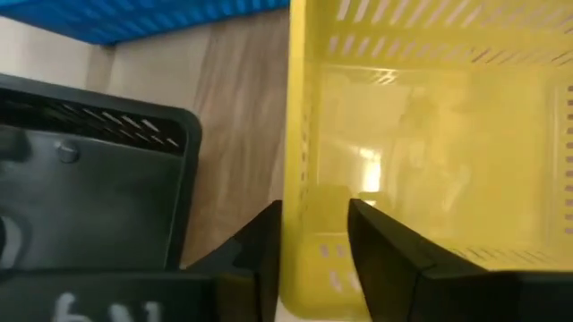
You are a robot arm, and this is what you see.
Question: From this vantage point, how far off is the spot at pixel 114,42?
Answer: ~14.5 centimetres

Question: how far away is the spot at pixel 252,146 from the camera in this shot
Answer: ~14.8 centimetres

Question: Say whether the spot at pixel 457,82 is located less than 9 centimetres from the camera that shot this.
Answer: No

Question: the camera and the spot at pixel 472,118 more than 10 centimetres apart?
Answer: Yes

Question: what depth is the spot at pixel 55,68 at
Answer: ~14.6 centimetres

